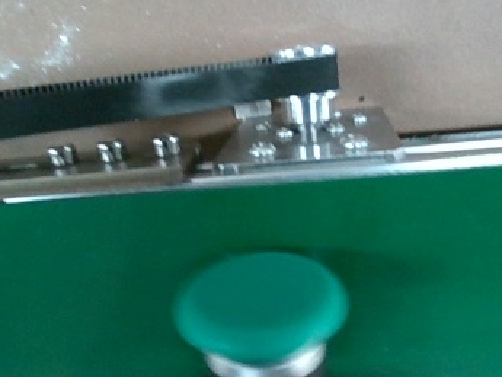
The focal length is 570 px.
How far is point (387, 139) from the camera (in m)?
0.153
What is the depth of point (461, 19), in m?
0.188
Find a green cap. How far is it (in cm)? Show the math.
Pixel: (256, 306)
Endpoints: (179, 331), (339, 283)
Apparent size = sqrt((339 - 179)^2 + (331 - 283)^2) = 167 px
True size: about 4.3 cm
Distance = focal length * true size / apparent size = 570 * 4.3 / 167 = 14.7 cm
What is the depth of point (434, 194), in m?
0.139
